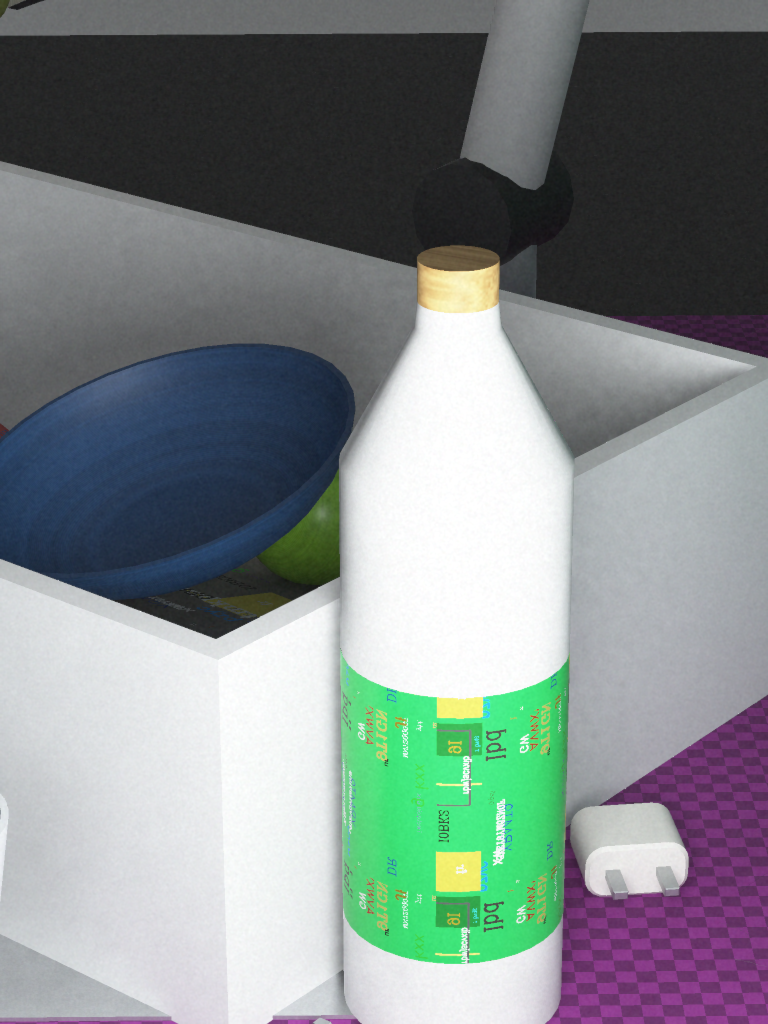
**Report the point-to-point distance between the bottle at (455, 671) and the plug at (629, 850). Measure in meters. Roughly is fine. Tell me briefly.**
Estimated: 0.2 m.

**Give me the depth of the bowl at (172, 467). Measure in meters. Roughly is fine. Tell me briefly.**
It's 1.3 m away.

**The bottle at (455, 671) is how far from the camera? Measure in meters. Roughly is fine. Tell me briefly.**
Looks like 1.1 m.

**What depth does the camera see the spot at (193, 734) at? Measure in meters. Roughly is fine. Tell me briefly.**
1.1 m or so.

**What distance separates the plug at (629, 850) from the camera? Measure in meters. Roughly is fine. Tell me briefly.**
Depth: 1.2 m.

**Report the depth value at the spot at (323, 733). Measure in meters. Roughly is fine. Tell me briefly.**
1.1 m.

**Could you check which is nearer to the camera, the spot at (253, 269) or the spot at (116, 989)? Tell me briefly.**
The spot at (116, 989) is closer.

